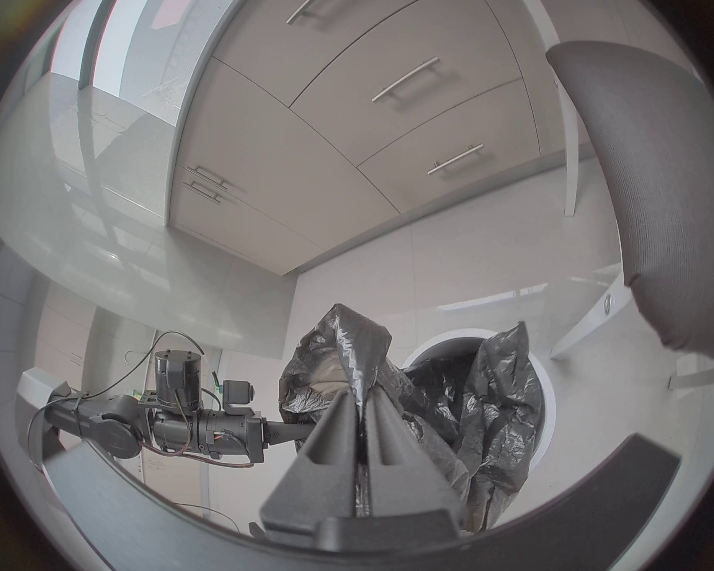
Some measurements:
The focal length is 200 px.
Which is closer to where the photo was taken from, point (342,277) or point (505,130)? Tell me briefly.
I'd say point (505,130).
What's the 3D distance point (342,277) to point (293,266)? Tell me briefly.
I get 288 mm.
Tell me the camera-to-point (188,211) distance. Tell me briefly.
Point (188,211) sits about 620 mm away.
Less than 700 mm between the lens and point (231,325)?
Nope.
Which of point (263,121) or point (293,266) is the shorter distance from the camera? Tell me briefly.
That would be point (263,121).
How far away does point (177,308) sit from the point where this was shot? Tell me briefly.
Estimated at 669 mm.
